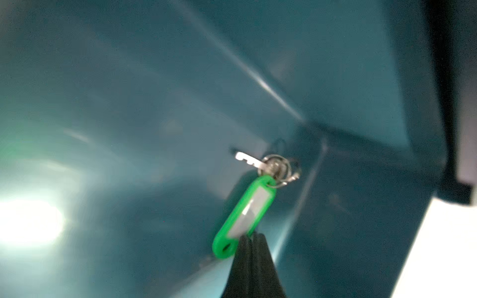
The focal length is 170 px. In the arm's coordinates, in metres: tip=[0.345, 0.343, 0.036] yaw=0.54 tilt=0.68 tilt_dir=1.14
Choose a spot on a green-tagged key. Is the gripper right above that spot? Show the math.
Green-tagged key: at (242, 214)
Spot straight below the gripper: (235, 235)
Error right in the picture ≈ 0.005 m
Error up in the picture ≈ 0.012 m
Picture right, in the arm's axes = (cos(yaw), sin(yaw)) = (cos(0.54), sin(0.54)) = (0.858, 0.514)
Picture up, in the arm's axes = (-sin(yaw), cos(yaw)) = (-0.514, 0.858)
Move = error right × picture right + error up × picture up = 0.005 × (0.858, 0.514) + 0.012 × (-0.514, 0.858) = (-0.002, 0.013) m
New position = tip + move = (0.345, 0.343) + (-0.002, 0.013) = (0.343, 0.356) m
Length of the move = √((-0.002)² + 0.013²) = 0.013 m
Lined up (within 0.02 m)? 0.013 < 0.02, so yes
